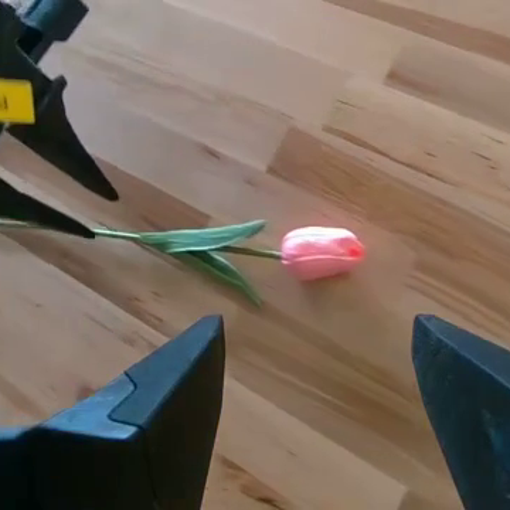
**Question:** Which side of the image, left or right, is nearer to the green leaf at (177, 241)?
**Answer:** left

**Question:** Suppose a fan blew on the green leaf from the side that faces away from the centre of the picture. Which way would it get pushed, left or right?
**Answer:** right

